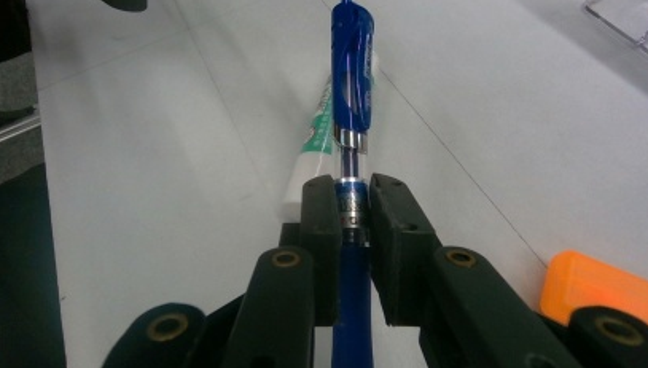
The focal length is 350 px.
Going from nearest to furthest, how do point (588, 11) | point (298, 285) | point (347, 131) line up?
point (298, 285) < point (347, 131) < point (588, 11)

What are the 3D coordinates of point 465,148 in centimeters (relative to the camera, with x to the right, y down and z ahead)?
(7.2, -1.8, 17.7)

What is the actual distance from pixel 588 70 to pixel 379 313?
177mm

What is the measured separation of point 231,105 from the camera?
205 millimetres

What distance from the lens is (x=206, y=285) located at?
0.157m

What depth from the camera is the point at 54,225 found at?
0.178 m

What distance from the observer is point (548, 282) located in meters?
0.132

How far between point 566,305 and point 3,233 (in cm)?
37.1

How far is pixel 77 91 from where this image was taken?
0.222 meters

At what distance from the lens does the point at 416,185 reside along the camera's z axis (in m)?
0.170

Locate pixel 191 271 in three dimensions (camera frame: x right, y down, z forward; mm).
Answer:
(-62, 41, 160)

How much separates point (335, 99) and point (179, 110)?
0.471 feet

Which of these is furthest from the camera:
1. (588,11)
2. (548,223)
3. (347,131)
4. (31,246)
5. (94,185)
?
(31,246)

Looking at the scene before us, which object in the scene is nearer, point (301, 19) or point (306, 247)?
point (306, 247)

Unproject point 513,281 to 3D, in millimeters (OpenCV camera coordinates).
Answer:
(80, 41, 146)

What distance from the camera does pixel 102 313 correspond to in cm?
15.5

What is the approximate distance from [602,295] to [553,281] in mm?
15

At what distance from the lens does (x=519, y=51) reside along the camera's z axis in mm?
203

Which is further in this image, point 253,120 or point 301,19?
point 301,19

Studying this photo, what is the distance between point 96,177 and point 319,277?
17.3 cm

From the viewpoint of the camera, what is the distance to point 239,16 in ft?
0.792

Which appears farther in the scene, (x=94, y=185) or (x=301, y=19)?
(x=301, y=19)
